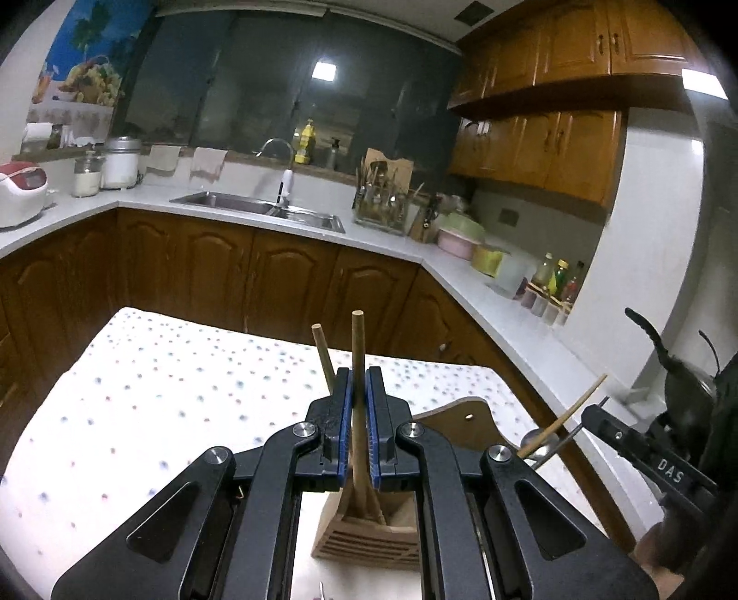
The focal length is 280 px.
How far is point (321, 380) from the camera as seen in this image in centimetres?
41.8

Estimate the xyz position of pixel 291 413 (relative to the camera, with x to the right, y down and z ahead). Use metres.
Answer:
(-0.083, 0.142, 0.343)

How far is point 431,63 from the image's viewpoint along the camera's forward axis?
4.511 ft

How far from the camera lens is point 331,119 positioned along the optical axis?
1.486 metres

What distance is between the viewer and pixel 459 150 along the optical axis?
1490 millimetres

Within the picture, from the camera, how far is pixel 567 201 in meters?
0.812

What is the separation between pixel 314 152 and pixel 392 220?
62.5 cm

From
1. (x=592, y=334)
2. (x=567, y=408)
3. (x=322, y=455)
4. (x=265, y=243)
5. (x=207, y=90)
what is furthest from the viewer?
(x=207, y=90)

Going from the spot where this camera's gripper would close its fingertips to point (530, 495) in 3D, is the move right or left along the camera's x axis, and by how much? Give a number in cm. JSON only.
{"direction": "right", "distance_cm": 4.2}

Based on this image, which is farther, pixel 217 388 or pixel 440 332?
pixel 440 332

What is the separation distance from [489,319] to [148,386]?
2.546ft

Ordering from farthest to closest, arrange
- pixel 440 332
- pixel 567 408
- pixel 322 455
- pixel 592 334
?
pixel 440 332, pixel 592 334, pixel 567 408, pixel 322 455

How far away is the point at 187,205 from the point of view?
3.300 ft

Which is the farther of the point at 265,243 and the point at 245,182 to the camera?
the point at 245,182

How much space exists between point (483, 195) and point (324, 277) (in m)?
1.257

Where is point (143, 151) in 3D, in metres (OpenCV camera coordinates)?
(-1.298, -0.933, 1.193)

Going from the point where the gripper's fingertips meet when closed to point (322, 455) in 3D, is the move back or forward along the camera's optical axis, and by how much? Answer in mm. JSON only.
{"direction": "back", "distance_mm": 61}

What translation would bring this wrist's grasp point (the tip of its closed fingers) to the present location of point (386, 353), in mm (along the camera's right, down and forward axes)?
(156, 216, 1267)

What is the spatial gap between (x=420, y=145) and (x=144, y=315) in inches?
70.22

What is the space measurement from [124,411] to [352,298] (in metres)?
1.052

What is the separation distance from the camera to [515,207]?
4.458ft

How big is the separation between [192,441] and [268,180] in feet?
4.932

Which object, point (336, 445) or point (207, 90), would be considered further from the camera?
point (207, 90)

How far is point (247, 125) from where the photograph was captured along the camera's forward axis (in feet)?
4.659

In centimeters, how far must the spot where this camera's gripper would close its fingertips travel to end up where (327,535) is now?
12.9

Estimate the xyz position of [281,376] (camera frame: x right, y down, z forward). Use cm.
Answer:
(-10.8, 10.8, 40.0)

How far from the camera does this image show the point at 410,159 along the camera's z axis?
1634mm
